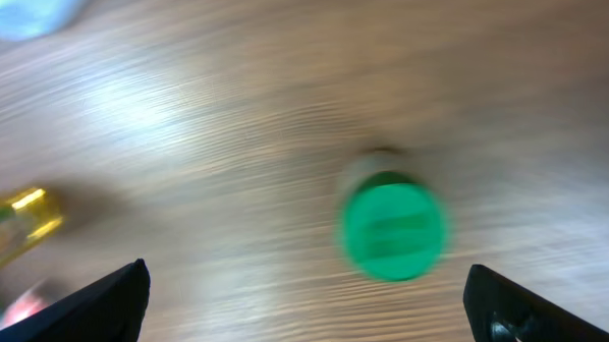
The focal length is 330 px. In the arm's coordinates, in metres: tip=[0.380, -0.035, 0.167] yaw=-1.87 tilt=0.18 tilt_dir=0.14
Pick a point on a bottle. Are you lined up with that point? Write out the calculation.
Bottle: pixel (22, 217)
Where the gripper would land: (325, 142)
Offset right in the picture ~ -0.281 m
Offset up in the picture ~ -0.075 m
Picture right, in the arm's axes = (cos(yaw), sin(yaw)) = (cos(-1.87), sin(-1.87)) = (-0.295, -0.956)
Picture up, in the arm's axes = (-sin(yaw), cos(yaw)) = (0.956, -0.295)
Move = offset right * picture right + offset up * picture up = -0.281 * (-0.295, -0.956) + (-0.075) * (0.956, -0.295) = (0.011, 0.291) m
Goal = tip + move = (0.380, -0.035) + (0.011, 0.291) = (0.391, 0.256) m
Distance to move = sqrt(0.011**2 + 0.291**2) = 0.291 m
Lined up (within 0.02 m)? 0.291 >= 0.02, so no
